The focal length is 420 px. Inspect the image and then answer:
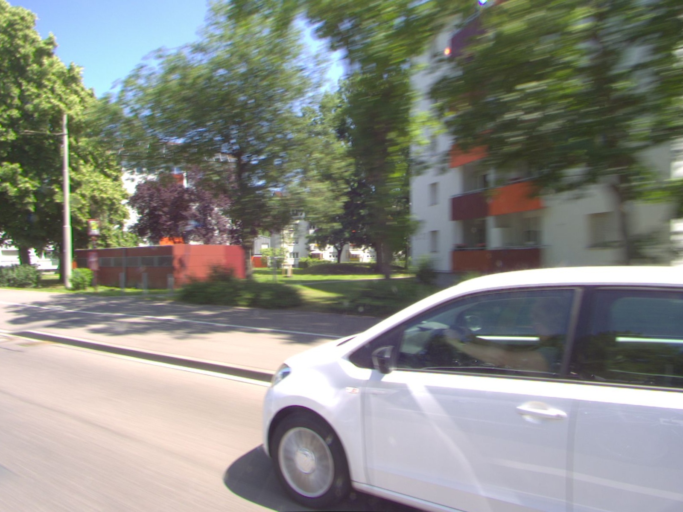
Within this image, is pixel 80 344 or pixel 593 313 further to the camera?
pixel 80 344

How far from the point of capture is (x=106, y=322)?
972 centimetres

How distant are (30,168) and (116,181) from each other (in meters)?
11.0

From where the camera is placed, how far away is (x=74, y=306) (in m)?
13.4

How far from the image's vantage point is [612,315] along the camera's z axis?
7.02ft

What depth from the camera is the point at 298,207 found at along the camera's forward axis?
1431 cm

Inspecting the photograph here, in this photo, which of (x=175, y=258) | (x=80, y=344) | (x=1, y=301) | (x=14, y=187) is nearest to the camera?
(x=80, y=344)

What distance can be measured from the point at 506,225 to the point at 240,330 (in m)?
14.9

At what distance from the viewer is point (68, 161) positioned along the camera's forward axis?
2503 centimetres

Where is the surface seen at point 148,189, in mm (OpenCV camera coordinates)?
(-18374, -6069, 39533)

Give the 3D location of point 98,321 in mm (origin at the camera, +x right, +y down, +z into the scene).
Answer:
(-5825, 1513, 9908)

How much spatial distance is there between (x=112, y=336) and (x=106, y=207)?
24.5m

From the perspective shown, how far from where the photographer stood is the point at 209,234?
3447 centimetres

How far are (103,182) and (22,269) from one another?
722 centimetres

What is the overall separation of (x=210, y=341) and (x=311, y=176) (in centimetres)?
1158

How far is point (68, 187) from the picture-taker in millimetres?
24987

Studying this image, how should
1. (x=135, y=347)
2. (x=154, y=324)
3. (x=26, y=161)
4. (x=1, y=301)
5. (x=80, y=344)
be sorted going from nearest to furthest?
1. (x=135, y=347)
2. (x=80, y=344)
3. (x=154, y=324)
4. (x=1, y=301)
5. (x=26, y=161)

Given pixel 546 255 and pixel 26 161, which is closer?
pixel 546 255

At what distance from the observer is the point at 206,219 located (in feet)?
114

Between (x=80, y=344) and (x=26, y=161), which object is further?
(x=26, y=161)

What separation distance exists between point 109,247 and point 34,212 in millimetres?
6675

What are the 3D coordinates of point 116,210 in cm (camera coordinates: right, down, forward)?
(-1855, -357, 3419)

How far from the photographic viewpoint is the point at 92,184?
27812 mm
